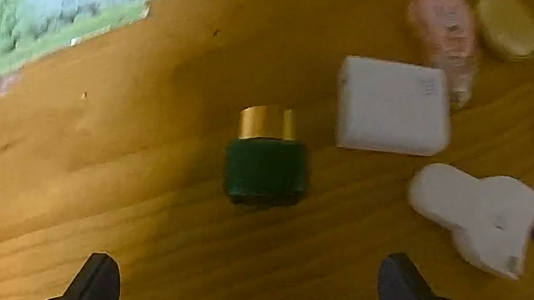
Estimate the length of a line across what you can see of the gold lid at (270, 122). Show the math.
Actual span ≈ 2.5 cm
Edges: (240, 121), (293, 123)
Span in pixels = √((293 − 240)² + (123 − 121)²) = 53 px
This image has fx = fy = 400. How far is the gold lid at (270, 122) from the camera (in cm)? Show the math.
Depth = focal length × actual span / span in pixels = 400 × 2.5 / 53 = 18.9 cm
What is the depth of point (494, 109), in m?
0.214
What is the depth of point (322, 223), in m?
0.201
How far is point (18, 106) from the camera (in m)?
0.216
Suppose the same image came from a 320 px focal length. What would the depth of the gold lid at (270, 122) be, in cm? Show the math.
Depth = focal length × actual span / span in pixels = 320 × 2.5 / 53 = 15.1 cm
